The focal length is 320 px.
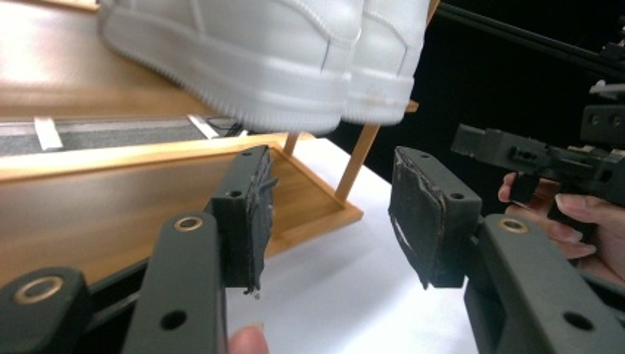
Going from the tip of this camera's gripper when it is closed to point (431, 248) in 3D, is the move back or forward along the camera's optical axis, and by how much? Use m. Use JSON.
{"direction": "back", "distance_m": 0.023}

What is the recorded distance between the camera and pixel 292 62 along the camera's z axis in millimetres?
173

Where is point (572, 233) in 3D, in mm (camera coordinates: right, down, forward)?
(209, 45, 254)

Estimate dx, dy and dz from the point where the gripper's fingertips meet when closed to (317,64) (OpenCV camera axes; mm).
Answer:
(-2, -58, 70)

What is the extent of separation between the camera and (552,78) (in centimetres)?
95.8

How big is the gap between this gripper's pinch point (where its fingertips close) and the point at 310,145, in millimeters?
565

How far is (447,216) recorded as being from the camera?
3.05 inches

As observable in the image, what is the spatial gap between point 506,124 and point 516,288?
46.57 inches

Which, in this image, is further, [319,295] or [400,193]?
[319,295]

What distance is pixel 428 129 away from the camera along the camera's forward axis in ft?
3.983

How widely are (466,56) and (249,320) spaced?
44.99 inches

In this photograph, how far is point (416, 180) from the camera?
0.305 feet

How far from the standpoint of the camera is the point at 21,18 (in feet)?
0.772

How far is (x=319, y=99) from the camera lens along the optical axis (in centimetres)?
18.8

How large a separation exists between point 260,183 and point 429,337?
33.9 cm

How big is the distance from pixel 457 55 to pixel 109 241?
118.5cm

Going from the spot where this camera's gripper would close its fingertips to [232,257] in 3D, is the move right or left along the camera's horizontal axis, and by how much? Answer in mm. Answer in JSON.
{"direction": "left", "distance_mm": 25}

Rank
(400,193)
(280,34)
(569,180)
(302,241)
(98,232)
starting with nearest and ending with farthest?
1. (400,193)
2. (280,34)
3. (569,180)
4. (98,232)
5. (302,241)

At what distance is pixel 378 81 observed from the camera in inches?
8.77

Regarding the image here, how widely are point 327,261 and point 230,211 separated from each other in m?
0.332

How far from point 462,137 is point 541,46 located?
95.9 centimetres

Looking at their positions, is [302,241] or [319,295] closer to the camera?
[319,295]

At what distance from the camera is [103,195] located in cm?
35.9

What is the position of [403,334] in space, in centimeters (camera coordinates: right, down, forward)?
(9.7, 16.7, 34.0)

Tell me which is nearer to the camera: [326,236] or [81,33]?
[81,33]

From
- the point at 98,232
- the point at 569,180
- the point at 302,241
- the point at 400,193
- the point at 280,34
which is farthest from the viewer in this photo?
the point at 302,241

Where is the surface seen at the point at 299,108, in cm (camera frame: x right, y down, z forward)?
(-0.7, -4.0, 18.4)
